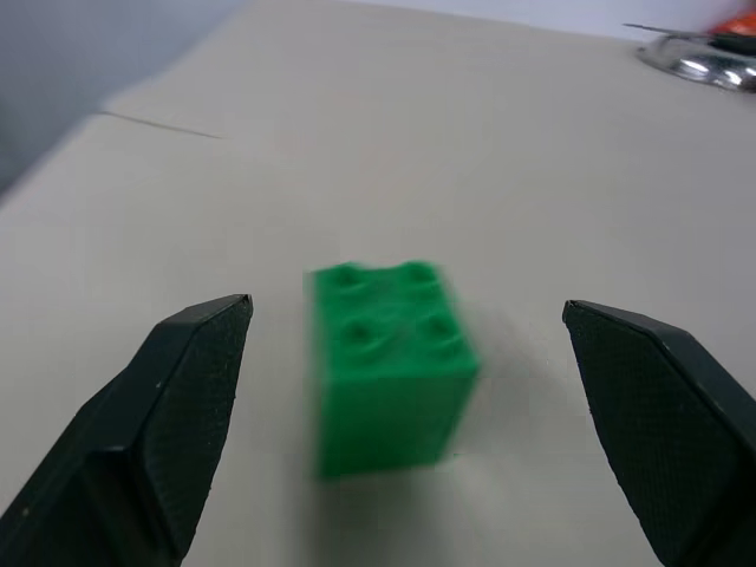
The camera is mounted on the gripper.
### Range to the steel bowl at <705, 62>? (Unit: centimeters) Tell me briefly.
47.6 cm from the camera.

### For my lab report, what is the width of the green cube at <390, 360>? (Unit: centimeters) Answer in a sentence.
I'd say 3.4 cm.

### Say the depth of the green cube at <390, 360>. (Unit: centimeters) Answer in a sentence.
That's 9.9 cm.

